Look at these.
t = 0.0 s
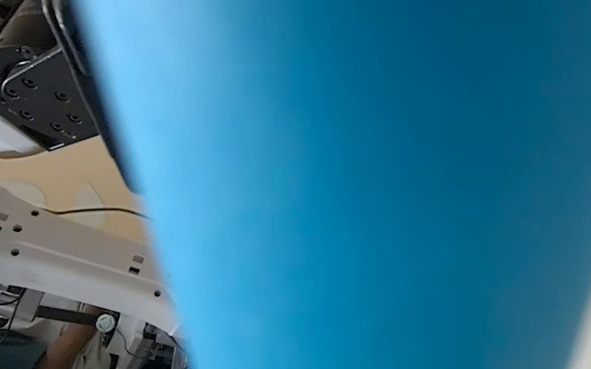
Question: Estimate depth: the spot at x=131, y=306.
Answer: around 46.3 centimetres

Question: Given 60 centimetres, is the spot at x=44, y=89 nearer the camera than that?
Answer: yes

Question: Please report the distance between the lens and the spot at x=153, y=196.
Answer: around 6.9 centimetres

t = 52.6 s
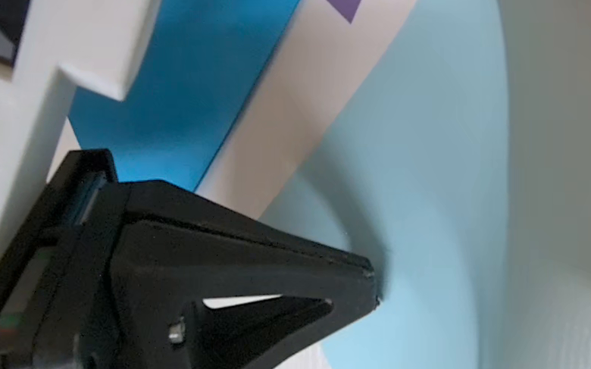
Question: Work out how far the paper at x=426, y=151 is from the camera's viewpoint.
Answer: around 14.7 centimetres

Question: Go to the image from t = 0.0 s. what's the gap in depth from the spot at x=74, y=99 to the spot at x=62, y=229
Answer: around 17.8 centimetres

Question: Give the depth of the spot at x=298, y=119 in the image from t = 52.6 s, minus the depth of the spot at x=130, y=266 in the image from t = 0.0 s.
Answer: -27.5 centimetres

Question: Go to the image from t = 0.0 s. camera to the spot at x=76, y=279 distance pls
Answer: around 44.3 centimetres

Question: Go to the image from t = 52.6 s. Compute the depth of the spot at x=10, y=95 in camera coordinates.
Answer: around 12.2 centimetres

